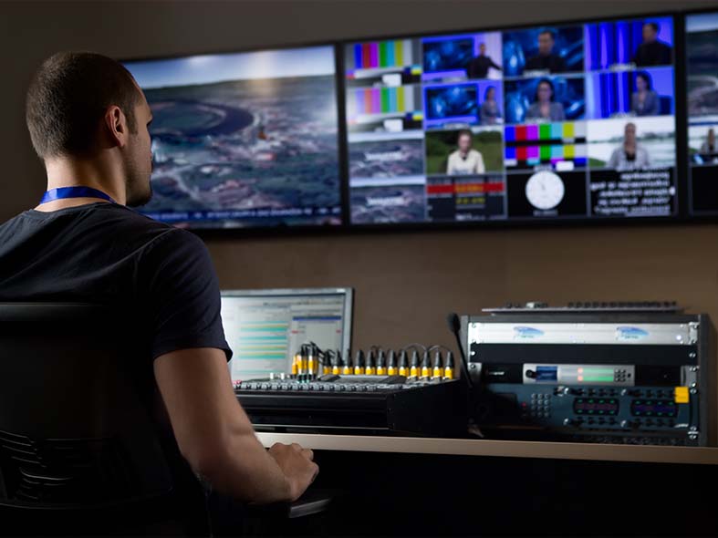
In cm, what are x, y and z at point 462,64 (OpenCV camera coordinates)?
(35, -71, 315)

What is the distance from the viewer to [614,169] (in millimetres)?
3002

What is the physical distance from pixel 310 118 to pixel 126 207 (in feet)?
6.60

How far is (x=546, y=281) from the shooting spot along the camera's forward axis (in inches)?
123

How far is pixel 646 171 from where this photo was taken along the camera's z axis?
2969 mm

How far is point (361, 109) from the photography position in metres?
3.26

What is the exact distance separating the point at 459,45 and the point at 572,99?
1.43 ft

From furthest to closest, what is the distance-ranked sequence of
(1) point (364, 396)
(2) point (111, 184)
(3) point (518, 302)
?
(3) point (518, 302) → (1) point (364, 396) → (2) point (111, 184)

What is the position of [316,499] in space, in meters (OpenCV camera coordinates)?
(-0.07, 0.38, 1.50)

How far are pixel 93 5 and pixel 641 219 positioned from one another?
227cm

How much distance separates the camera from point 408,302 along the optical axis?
328 cm

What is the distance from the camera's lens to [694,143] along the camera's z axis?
9.62 ft

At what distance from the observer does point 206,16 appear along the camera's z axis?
3516mm

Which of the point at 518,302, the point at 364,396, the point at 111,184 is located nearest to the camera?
the point at 111,184

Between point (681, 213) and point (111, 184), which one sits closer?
point (111, 184)

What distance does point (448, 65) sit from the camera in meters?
3.16

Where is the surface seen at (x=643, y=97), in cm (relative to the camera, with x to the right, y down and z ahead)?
(93, -56, 297)

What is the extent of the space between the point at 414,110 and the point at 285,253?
71cm

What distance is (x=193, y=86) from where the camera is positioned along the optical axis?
3449 millimetres

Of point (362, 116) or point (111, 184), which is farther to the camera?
point (362, 116)

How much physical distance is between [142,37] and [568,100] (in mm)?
1676

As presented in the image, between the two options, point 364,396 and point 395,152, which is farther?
point 395,152

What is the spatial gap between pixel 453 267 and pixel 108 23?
1699 millimetres
